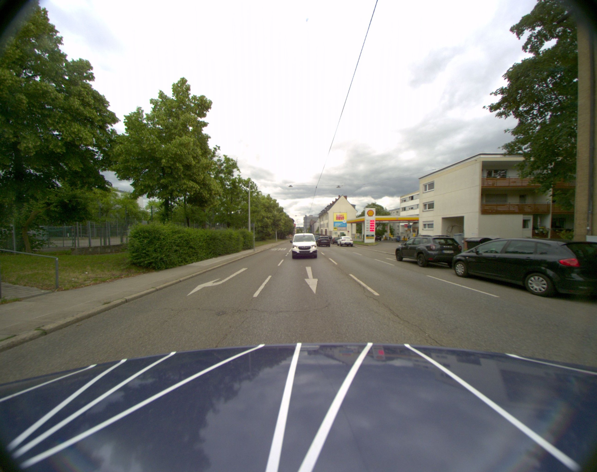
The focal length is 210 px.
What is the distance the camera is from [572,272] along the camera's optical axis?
5072 mm

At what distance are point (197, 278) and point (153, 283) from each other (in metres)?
1.59

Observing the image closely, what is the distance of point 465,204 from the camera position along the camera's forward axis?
23.2 m

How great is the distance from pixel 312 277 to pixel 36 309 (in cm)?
757

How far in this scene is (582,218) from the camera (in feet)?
25.4

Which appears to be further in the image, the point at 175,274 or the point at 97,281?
the point at 175,274

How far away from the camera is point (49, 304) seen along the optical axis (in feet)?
16.9

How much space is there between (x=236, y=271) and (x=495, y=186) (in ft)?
86.7

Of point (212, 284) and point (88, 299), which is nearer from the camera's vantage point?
point (88, 299)

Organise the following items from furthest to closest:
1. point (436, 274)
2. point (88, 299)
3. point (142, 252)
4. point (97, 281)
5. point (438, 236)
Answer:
point (438, 236), point (436, 274), point (142, 252), point (97, 281), point (88, 299)

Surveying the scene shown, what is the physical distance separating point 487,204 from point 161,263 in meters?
30.4

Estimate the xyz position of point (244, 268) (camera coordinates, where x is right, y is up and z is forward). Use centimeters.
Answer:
(-303, -164, 1156)

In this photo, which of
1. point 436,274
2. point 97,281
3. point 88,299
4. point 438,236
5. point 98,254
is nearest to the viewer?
point 88,299

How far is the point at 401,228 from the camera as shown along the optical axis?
6513 centimetres

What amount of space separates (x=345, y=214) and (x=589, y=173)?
70889 millimetres

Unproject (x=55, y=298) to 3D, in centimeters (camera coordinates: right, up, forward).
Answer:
(-651, -161, 558)

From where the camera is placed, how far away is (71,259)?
948cm

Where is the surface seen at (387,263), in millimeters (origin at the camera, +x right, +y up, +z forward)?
(5654, -1584, 13503)

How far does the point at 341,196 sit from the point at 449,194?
53.0m

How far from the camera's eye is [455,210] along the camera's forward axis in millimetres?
24599

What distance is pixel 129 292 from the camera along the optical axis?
21.0 feet

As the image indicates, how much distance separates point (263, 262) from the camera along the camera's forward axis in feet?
45.4
